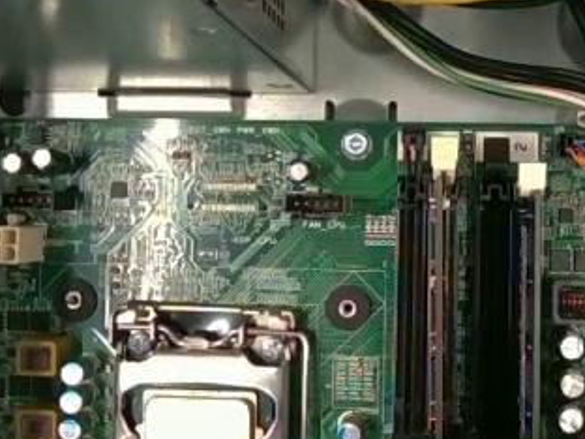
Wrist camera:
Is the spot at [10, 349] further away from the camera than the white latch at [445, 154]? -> yes
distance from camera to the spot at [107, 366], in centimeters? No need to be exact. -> It's 21 cm away.
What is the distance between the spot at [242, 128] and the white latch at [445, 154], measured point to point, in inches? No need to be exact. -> Best guess: 2 in.
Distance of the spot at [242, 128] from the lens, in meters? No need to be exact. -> Approximately 0.20 m.
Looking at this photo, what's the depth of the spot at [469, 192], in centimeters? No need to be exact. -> It's about 18 cm away.
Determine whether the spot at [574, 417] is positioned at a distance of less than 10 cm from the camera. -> no
